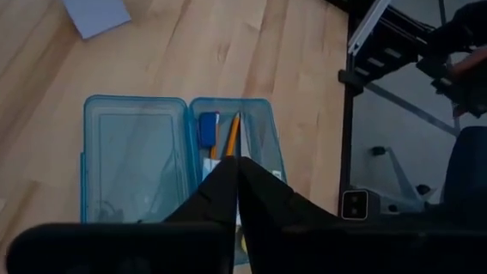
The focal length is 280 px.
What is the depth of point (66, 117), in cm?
33.0
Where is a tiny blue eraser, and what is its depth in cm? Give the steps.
Location: (207, 118)
Edges: (207, 112), (207, 147)
Size in the image = 147 - 112 = 35 px
True size ~ 4.8 cm
Depth = focal length * true size / size in the image = 280 * 4.8 / 35 = 38.4 cm
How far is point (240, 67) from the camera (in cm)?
45.0
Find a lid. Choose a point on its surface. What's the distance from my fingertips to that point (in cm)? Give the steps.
Where the fingertips would meet: pixel (239, 172), depth ~ 11.0 cm
Lid: pixel (136, 163), depth ~ 34.3 cm
Forward = object depth - fingertip depth = 34.3 - 11.0 = 23.3 cm
Right of the fingertips ~ -10.5 cm
Down from the fingertips ~ 3.0 cm
Distance = sqrt(forward**2 + right**2 + down**2) = sqrt(23.3**2 + (-10.5)**2 + 3.0**2) = 25.7 cm
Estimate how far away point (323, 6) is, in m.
0.58
